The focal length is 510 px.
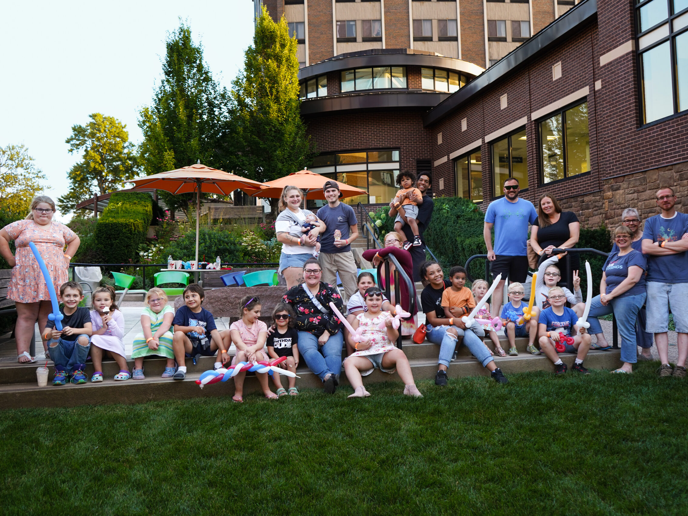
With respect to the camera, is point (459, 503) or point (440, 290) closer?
point (459, 503)

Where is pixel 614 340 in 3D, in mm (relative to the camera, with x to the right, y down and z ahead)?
(3132, 957, 5798)

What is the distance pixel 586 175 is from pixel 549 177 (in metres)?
1.94

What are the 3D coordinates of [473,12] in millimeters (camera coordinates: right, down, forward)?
(7449, -14120, 29099)

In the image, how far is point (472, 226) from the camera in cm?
1215

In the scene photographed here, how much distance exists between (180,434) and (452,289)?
10.1 ft

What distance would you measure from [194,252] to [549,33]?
10.7m

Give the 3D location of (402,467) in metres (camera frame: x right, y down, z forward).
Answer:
(0.37, 1.30, 3.17)

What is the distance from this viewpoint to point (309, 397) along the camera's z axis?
4622 millimetres

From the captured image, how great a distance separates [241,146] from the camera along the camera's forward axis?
65.2ft

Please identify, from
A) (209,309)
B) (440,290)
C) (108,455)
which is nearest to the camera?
(108,455)

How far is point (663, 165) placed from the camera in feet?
31.6

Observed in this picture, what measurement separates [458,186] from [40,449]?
17.6 m

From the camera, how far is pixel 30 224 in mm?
5327

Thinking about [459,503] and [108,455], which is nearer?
[459,503]

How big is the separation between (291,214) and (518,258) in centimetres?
274

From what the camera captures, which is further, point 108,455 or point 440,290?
point 440,290

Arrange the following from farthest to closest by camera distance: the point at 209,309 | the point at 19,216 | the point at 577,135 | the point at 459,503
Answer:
the point at 577,135, the point at 19,216, the point at 209,309, the point at 459,503

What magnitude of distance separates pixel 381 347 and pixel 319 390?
0.72 meters

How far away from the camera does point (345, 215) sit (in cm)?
616

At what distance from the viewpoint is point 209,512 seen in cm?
273

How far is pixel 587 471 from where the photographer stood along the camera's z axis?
3.01 m

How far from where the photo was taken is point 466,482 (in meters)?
2.95
